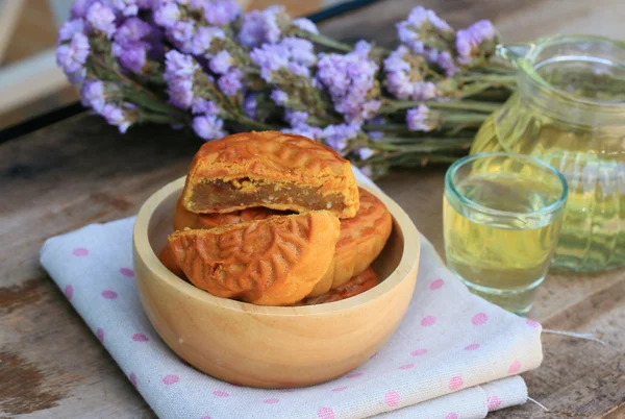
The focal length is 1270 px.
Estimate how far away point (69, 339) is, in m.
0.589
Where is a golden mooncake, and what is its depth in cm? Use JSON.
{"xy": [270, 175], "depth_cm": 53.7}
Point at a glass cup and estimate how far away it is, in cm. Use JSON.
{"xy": [501, 224], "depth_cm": 59.4}
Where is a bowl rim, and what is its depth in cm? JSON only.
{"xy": [268, 310], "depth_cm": 51.8}
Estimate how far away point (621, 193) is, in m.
0.636
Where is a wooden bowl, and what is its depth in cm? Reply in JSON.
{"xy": [271, 328], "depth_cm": 51.8}
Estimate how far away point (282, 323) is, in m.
0.516
